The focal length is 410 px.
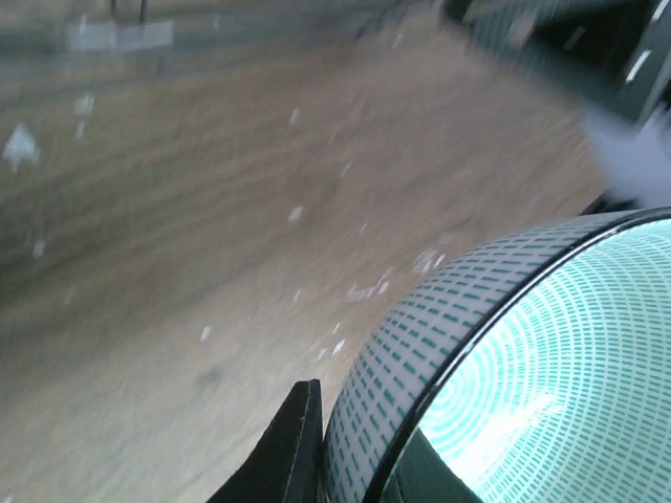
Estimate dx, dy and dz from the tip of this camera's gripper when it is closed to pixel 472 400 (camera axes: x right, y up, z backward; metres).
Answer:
(0.041, -0.011, -0.033)

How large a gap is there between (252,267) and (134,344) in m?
0.085

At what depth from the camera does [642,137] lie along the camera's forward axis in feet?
1.841

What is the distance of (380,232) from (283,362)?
13.2cm

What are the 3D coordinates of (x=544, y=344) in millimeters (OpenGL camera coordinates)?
(60, -26, -119)

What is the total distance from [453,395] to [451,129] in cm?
34.1

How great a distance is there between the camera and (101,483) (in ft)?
0.713

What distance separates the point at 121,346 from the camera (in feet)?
0.763

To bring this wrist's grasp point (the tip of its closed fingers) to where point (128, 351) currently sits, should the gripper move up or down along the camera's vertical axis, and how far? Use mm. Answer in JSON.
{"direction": "down", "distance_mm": 21}

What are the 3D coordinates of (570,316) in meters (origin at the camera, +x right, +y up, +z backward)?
(0.064, -0.017, -0.112)

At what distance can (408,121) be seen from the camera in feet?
1.251

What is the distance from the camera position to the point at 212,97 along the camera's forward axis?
0.936 feet

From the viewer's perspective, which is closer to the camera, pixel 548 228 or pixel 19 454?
pixel 548 228

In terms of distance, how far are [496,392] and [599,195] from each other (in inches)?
20.93

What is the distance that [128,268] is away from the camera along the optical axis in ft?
0.791

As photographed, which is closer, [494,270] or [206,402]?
[494,270]

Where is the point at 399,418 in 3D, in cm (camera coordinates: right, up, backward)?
(0.9, -2.4, -6.1)

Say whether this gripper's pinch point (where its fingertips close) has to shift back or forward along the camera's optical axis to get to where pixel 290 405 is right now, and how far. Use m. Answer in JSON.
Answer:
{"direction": "back", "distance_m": 0.017}

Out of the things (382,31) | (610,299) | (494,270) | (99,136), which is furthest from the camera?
(382,31)

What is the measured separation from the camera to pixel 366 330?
0.319 m

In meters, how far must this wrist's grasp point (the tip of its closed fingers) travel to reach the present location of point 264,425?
0.195

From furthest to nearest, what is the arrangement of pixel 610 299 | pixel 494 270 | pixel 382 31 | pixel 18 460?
1. pixel 382 31
2. pixel 18 460
3. pixel 610 299
4. pixel 494 270

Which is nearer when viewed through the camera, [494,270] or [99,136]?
[494,270]

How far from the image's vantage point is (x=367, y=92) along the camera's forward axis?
36.1cm

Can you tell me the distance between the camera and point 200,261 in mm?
263

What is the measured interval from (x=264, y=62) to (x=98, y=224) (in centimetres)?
17.2

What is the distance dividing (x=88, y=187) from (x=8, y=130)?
4.7 centimetres
